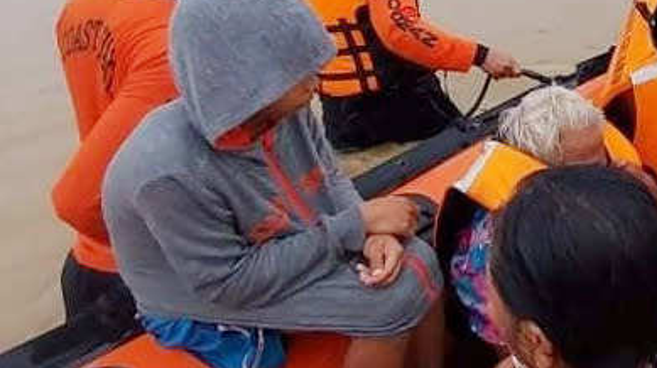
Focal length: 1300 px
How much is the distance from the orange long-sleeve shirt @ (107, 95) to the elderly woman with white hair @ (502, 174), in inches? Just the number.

35.7

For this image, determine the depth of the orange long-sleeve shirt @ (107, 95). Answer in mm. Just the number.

2839

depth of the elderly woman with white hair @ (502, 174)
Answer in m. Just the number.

2.601

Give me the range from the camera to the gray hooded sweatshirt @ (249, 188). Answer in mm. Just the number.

2496

